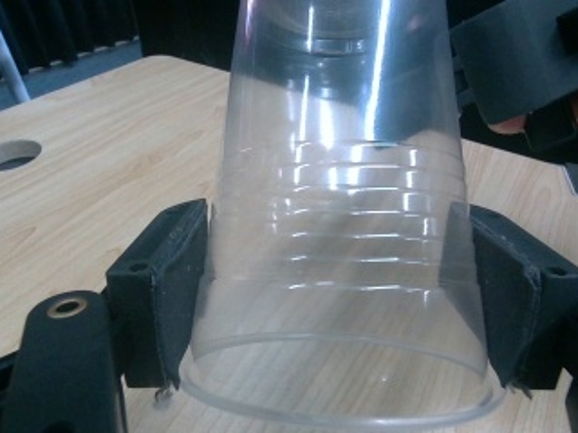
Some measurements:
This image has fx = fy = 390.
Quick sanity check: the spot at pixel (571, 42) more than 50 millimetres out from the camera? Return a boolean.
True
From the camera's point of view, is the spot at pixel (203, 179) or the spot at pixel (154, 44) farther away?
The spot at pixel (154, 44)
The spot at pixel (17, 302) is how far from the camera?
216 millimetres
